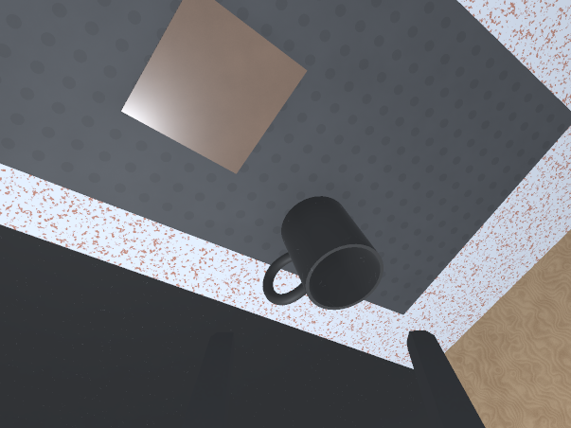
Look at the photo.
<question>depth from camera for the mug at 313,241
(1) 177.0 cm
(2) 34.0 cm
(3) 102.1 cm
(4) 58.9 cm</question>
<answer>(2)</answer>
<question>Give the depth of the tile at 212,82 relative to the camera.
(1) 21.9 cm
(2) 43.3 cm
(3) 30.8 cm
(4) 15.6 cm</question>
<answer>(3)</answer>
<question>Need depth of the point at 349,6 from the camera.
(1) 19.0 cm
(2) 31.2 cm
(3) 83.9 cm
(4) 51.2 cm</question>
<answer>(2)</answer>
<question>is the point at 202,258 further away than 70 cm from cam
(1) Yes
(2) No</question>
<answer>(2)</answer>
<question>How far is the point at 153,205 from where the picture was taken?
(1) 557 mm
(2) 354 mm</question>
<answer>(2)</answer>
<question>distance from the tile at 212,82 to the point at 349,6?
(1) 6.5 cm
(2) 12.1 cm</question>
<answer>(2)</answer>
